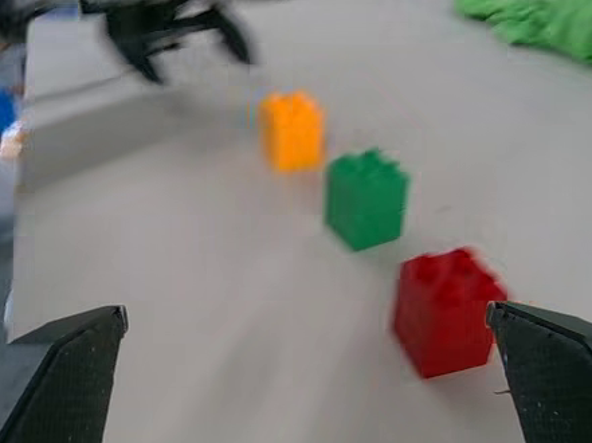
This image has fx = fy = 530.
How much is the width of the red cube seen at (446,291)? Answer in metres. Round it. Around 0.05 metres
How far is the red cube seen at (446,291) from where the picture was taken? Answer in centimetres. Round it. Around 20 centimetres
